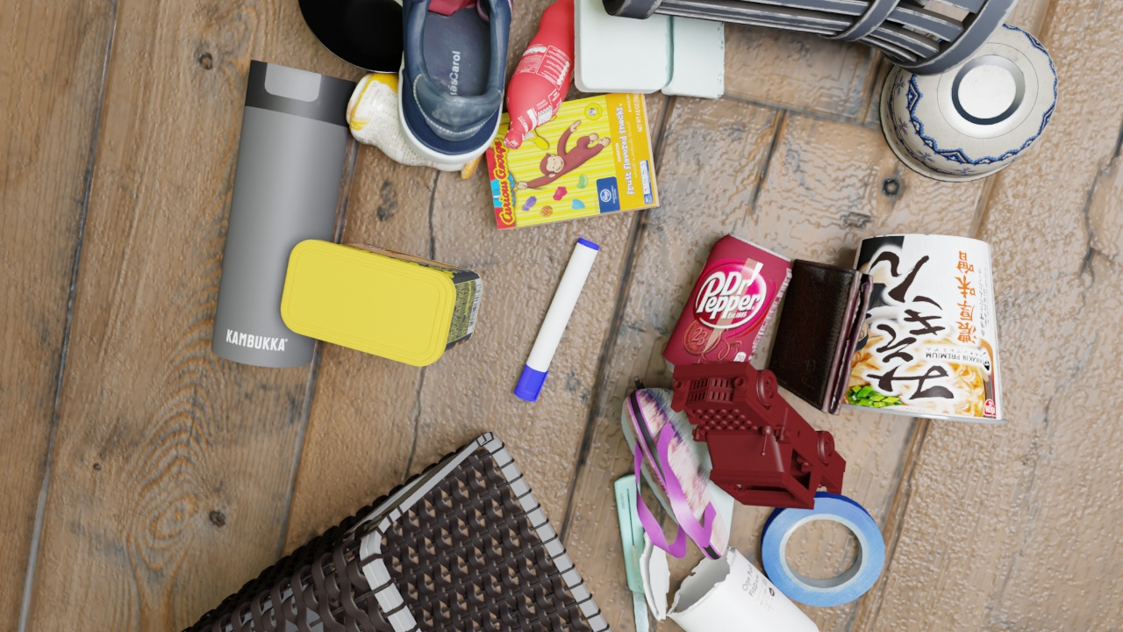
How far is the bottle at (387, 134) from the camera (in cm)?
64.9
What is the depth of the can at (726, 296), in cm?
61.9
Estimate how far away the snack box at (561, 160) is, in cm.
63.9
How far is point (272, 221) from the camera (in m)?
0.626
